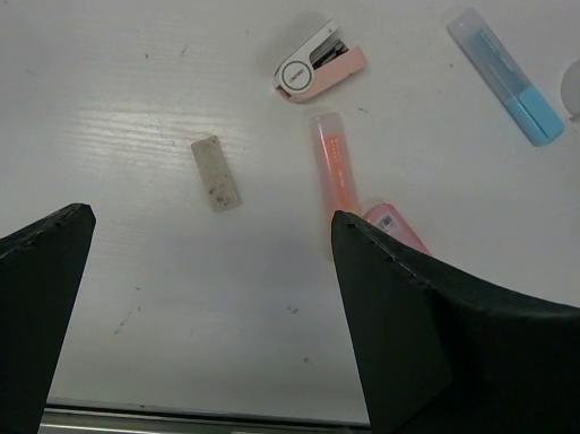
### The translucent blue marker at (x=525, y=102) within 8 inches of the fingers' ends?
No.

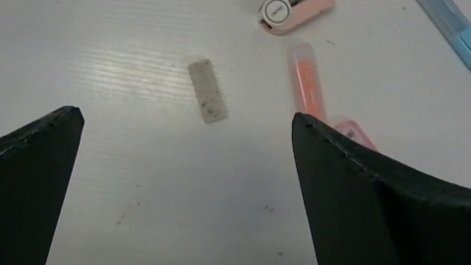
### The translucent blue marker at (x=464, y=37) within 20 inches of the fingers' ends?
Yes.

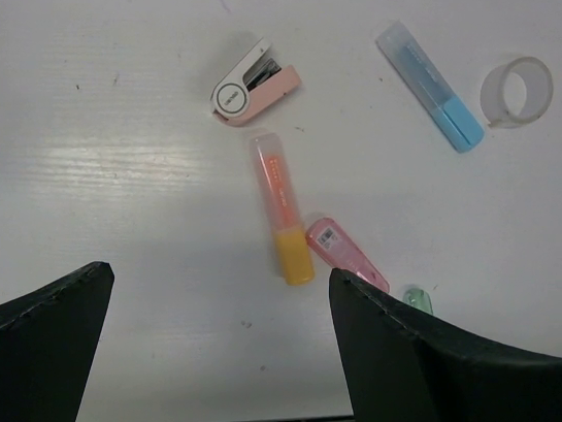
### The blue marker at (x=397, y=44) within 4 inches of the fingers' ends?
No.

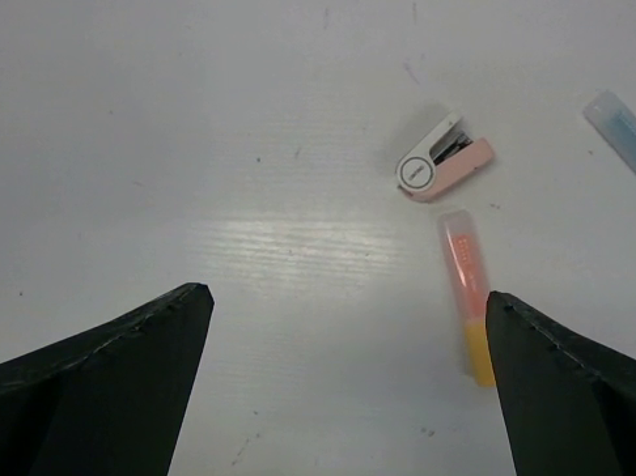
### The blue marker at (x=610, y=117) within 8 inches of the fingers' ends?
No.

